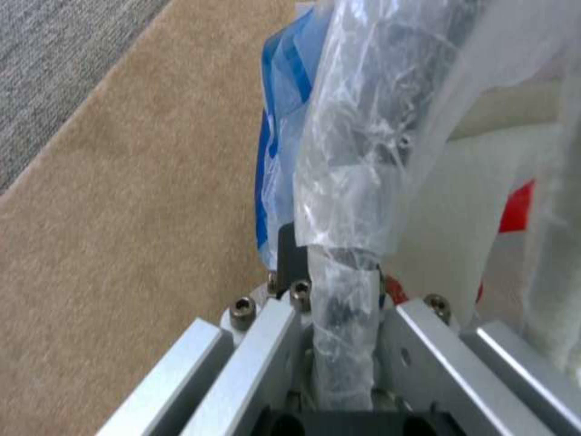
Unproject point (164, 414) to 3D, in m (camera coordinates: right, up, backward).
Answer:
(-0.027, -0.031, -0.062)

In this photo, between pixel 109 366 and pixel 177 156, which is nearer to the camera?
pixel 109 366

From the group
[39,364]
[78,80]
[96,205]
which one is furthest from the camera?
[78,80]

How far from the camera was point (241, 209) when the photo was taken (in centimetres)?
44.3

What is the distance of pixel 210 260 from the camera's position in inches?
16.09

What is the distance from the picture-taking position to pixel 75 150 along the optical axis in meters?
0.384

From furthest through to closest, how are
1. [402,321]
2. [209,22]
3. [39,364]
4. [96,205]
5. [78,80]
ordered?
1. [209,22]
2. [78,80]
3. [96,205]
4. [39,364]
5. [402,321]

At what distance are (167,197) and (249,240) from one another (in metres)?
0.122

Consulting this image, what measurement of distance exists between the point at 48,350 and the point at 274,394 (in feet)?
1.200

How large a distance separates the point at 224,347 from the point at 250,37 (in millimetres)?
535

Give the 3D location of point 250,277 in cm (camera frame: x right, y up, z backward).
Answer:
(-5.5, -6.1, -42.2)

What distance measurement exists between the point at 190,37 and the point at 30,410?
434mm

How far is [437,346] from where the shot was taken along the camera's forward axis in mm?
76

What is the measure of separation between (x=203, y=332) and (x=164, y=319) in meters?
0.326

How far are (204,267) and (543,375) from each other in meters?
0.379

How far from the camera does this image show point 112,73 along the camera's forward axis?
0.429 metres

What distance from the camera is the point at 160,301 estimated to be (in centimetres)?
37.4

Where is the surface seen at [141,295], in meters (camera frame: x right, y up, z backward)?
(-0.185, -0.071, -0.368)

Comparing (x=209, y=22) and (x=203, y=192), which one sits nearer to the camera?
(x=203, y=192)

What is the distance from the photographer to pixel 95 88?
41.6 cm

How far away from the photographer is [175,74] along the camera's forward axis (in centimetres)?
46.4

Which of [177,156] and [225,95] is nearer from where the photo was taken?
[177,156]

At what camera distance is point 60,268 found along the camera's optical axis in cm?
34.5
